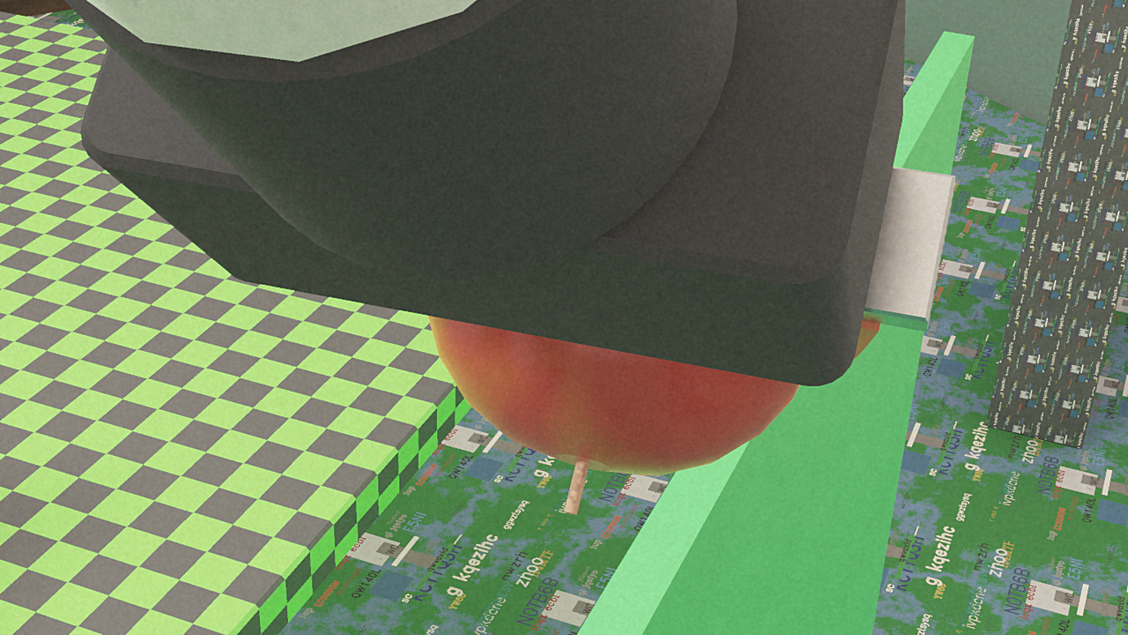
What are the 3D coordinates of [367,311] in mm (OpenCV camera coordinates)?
(-116, -3, 944)

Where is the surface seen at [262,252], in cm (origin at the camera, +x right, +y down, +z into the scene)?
(-4.5, -1.0, 23.9)

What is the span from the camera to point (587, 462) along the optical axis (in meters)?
0.31

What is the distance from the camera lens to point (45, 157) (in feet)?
3.64

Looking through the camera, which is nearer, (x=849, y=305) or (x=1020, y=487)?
(x=849, y=305)

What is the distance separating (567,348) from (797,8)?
0.10 metres

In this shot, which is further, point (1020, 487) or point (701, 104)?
point (1020, 487)

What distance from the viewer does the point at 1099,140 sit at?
1848 mm

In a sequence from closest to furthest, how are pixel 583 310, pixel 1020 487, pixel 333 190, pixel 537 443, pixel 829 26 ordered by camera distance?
pixel 333 190 < pixel 829 26 < pixel 583 310 < pixel 537 443 < pixel 1020 487

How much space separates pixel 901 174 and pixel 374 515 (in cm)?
60.5

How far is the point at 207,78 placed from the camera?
0.15 m

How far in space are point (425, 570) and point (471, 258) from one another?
1.65 m

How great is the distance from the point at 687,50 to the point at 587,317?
0.06 metres

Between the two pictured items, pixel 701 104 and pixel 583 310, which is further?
pixel 583 310

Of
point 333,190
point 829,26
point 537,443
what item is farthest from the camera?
point 537,443

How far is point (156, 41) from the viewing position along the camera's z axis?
0.14 metres

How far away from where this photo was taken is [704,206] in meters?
0.20

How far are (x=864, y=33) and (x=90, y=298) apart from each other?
2.672 feet

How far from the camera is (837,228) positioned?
191mm

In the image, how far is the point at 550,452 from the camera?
311 mm

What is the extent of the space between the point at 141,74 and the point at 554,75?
0.137 ft

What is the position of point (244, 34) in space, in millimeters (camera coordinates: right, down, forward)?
(-27, -24, 137)

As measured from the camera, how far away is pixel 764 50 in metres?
0.20
